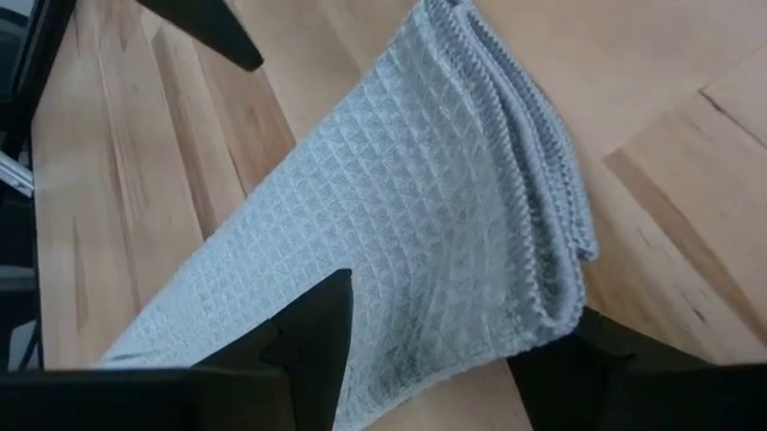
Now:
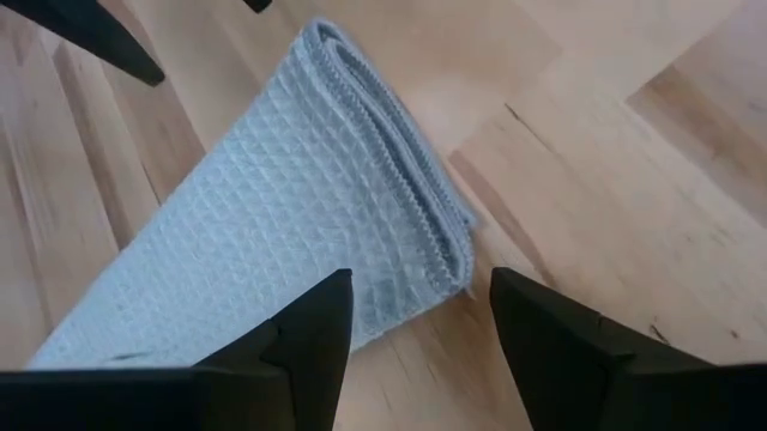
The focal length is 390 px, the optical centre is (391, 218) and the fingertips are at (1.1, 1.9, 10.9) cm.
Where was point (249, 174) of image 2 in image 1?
[347, 165]
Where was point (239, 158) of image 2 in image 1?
[336, 147]
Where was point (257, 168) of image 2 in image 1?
[355, 158]
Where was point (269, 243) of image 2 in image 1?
[364, 247]
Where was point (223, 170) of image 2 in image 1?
[318, 160]
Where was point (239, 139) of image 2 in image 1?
[338, 125]
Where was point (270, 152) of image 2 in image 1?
[372, 140]
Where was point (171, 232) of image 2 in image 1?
[258, 225]
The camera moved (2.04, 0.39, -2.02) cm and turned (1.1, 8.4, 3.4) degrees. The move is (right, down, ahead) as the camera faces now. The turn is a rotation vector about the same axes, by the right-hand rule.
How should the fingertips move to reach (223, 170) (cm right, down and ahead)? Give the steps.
Same point in image 1: (318, 160)
Lens distortion: small
Corrected for the turn = (318, 160) rotated by (-1.1, -8.4, -3.4) degrees = (254, 172)
Disparity in x = 254 − 223 = 31 px
Pixels from centre = 254 − 391 = -137 px
Depth = (focal length × move right − pixels from centre × move ahead) ÷ disparity = (390 × 2.04 − (-137) × (-2.02)) ÷ 31 = (795.6 − 276.74) ÷ 31 = 518.86 ÷ 31 = 16.7 cm
Right of the camera = (x − centre x) × depth ÷ focal length = (223 − 391) × 16.7 ÷ 390 = -7.2 cm
Down from the camera = (y − centre y) × depth ÷ focal length = (170 − 218) × 16.7 ÷ 390 = -2.1 cm
From the fingertips = (right, down, depth) − fingertips = (-7.2, -2.1, 16.7) − (1.1, 1.9, 10.9) = (-8.3, -4.0, 5.8) cm
Between the fingers? no
